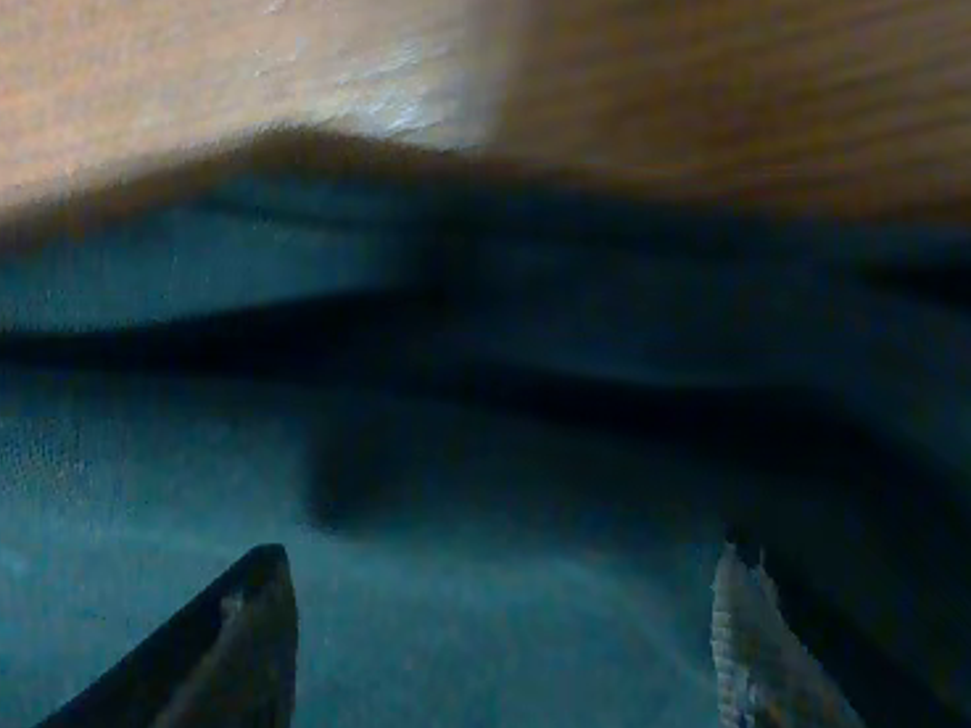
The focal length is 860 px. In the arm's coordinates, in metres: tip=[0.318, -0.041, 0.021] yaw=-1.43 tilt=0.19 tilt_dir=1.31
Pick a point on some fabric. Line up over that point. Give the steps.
Fabric: at (468, 389)
Going straight down, the gripper lands at: (537, 464)
Offset right in the image ≈ -0.011 m
Offset up in the image ≈ 0.010 m
Image right, in the arm's axes = (cos(yaw), sin(yaw)) = (cos(-1.43), sin(-1.43)) = (0.140, -0.990)
Image up, in the arm's axes = (-sin(yaw), cos(yaw)) = (0.990, 0.140)
Move = offset right × image right + offset up × image up = -0.011 × (0.140, -0.990) + 0.010 × (0.990, 0.140) = (0.008, 0.012) m
Goal = tip + move = (0.318, -0.041) + (0.008, 0.012) = (0.326, -0.029) m
Length of the move = √(0.008² + 0.012²) = 0.014 m
Lined up to begin with (within 0.02 m)? 0.014 < 0.02, so yes
